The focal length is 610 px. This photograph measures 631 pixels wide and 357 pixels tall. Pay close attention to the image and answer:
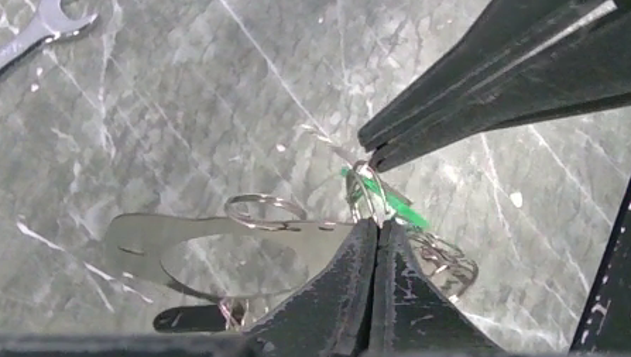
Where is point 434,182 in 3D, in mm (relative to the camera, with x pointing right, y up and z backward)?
(79, -3, -396)

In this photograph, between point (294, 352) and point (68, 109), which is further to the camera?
point (68, 109)

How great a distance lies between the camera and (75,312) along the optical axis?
342 mm

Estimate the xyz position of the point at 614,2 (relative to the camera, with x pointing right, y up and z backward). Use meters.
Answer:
(0.053, 0.031, -0.100)

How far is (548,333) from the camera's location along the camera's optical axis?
37.5 cm

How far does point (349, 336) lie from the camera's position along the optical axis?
0.08 metres

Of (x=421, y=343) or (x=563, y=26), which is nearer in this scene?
(x=421, y=343)

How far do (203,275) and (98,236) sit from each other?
0.06 meters

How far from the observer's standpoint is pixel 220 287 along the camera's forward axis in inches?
14.04

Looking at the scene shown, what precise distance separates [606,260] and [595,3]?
34.4cm

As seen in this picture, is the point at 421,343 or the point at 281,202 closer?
the point at 421,343

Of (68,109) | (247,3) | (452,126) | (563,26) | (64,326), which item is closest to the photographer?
(563,26)

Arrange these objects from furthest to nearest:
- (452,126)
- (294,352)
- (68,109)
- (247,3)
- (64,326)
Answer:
(247,3) > (68,109) > (64,326) > (452,126) > (294,352)

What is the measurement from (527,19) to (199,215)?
28.2 centimetres

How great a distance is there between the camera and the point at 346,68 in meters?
0.41

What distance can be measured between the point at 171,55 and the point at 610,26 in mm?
331

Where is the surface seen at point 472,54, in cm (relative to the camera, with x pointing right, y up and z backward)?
(3.2, 2.6, -12.2)

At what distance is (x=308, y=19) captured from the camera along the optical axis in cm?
42.1

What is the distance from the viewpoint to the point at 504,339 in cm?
36.9

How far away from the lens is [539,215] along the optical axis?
40.0 centimetres

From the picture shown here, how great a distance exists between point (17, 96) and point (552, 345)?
1.162 feet

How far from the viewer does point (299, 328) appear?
0.09 m

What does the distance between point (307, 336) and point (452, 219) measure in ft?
1.05
